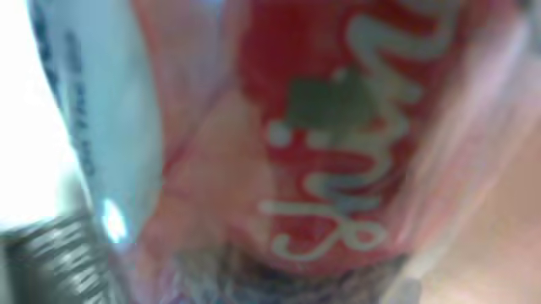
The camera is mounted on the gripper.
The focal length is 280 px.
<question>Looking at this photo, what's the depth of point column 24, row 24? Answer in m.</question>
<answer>0.324</answer>
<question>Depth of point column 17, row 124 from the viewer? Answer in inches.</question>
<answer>15.1</answer>
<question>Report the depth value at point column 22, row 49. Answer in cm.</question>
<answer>33.6</answer>
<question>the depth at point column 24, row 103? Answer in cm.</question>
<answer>37.1</answer>
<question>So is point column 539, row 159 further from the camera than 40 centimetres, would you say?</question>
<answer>Nope.</answer>
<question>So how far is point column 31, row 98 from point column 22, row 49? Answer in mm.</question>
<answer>68</answer>
